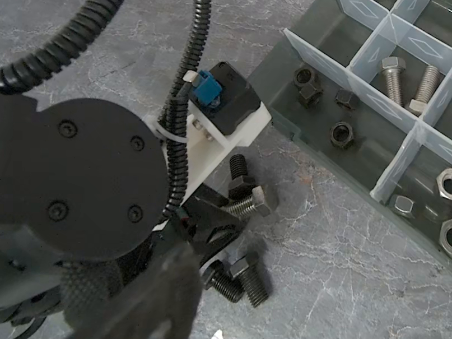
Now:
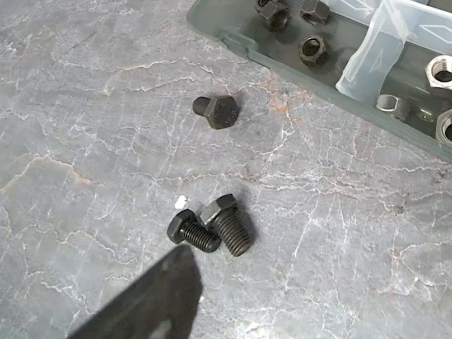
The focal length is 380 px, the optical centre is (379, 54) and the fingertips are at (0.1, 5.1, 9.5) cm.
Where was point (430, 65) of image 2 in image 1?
[441, 174]
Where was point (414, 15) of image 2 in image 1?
[435, 138]
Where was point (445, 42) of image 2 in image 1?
out of view
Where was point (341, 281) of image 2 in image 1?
out of view
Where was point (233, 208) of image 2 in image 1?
[256, 264]
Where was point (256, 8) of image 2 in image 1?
[295, 82]
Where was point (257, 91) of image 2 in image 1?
[286, 158]
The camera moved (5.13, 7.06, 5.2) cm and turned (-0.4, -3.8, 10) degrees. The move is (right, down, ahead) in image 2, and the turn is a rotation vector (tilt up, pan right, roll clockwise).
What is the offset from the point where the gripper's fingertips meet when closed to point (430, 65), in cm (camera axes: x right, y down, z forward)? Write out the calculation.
Match in image 1: (441, 174)
Lens distortion: small, but non-square pixels can throw off triangulation
Depth ≈ 24.9 cm
Right of the camera = (x − centre x) × depth ÷ focal length = (430 − 379) × 24.9 ÷ 380 = 3.3 cm
Down from the camera = (y − centre y) × depth ÷ focal length = (65 − 54) × 24.9 ÷ 380 = 0.7 cm
From the fingertips = (right, down, depth) − fingertips = (3.3, 0.7, 24.9) − (0.1, 5.1, 9.5) = (3.2, -4.4, 15.4) cm
Between the fingers? no
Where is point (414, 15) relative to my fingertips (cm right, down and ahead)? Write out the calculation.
Match in image 1: (435, 138)
Lens distortion: small, but non-square pixels can throw off triangulation
Depth ≈ 23.4 cm
Right of the camera ≈ 2.1 cm
Down from the camera ≈ -2.2 cm
From the fingertips = (right, down, depth) − fingertips = (2.1, -2.2, 23.4) − (0.1, 5.1, 9.5) = (2.0, -7.3, 13.9) cm
Between the fingers? no
